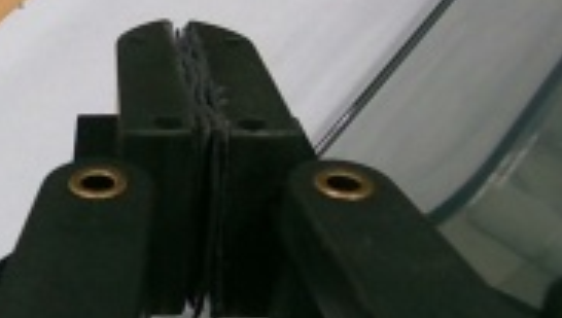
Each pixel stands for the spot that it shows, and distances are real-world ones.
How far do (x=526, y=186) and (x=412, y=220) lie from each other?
0.179 metres

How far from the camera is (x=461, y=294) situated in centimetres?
6.7

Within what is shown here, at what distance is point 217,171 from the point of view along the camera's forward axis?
8.8 cm

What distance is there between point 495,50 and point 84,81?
0.166 metres

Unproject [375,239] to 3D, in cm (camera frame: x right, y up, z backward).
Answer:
(0.9, -0.8, -7.4)

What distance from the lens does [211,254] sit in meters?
0.092

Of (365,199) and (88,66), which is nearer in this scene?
(365,199)

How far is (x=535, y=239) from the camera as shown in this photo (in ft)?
0.772

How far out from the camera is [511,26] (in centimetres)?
29.0

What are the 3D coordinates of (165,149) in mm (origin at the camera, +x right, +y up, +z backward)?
(-15, 1, -85)

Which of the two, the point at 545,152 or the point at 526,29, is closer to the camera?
the point at 545,152

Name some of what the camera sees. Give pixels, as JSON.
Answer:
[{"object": "clear lid", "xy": [560, 47]}]

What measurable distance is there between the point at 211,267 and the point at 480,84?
0.664 ft

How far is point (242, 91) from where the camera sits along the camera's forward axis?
9.6 centimetres

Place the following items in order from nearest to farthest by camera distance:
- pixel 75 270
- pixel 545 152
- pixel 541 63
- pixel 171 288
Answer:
pixel 75 270, pixel 171 288, pixel 545 152, pixel 541 63

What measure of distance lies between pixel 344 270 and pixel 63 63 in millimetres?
248

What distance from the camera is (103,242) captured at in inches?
2.64

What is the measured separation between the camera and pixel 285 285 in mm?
89
